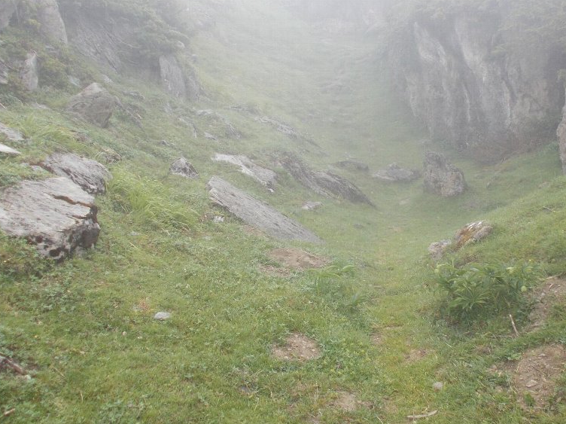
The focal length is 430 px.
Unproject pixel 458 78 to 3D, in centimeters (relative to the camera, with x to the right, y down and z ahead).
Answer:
(1429, -1081, 3362)

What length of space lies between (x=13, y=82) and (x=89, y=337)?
9261 millimetres

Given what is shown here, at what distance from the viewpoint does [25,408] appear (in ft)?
21.8

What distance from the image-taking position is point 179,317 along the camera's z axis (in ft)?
32.1

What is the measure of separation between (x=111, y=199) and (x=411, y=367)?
970 cm

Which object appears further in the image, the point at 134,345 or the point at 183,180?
the point at 183,180

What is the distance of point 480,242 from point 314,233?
7.98 meters

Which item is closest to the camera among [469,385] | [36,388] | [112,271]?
[36,388]

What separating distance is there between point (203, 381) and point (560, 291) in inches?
308

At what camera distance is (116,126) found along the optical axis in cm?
2024

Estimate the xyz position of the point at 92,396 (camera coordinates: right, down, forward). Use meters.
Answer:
(-2.98, 2.91, 7.27)

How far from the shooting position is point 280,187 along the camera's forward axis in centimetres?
2399

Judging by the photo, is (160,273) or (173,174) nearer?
(160,273)

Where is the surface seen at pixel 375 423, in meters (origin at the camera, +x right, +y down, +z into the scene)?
(1.72, 3.91, 7.93)

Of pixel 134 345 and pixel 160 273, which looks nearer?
pixel 134 345

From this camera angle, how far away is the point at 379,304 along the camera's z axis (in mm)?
12877

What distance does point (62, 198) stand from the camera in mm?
10576

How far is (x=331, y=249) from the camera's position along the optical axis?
17706 mm

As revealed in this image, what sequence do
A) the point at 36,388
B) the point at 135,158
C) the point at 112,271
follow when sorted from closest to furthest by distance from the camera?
the point at 36,388
the point at 112,271
the point at 135,158

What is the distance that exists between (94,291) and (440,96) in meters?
33.8

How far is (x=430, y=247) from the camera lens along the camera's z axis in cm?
1633

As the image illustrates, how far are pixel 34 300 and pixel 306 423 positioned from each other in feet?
17.7

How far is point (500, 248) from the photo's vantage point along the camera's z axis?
1225 cm
